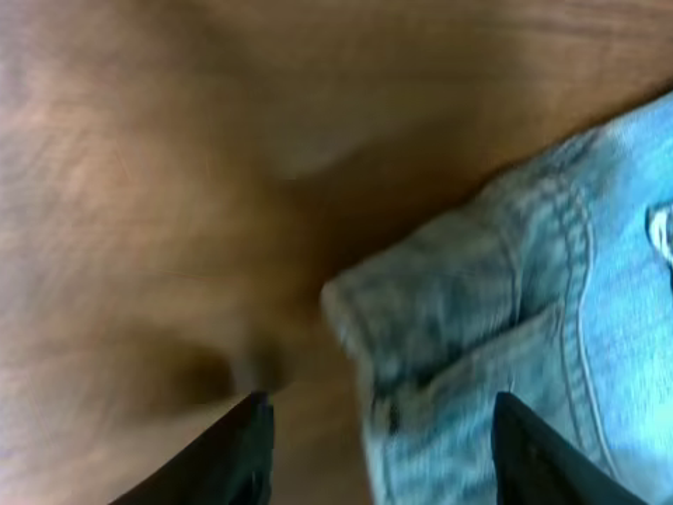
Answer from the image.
Prompt: The denim located at (561,296): lateral and vertical shift needed to align the TCP (inches)? Format: JSON Count right and up as positive.
Response: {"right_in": 2, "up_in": 0}

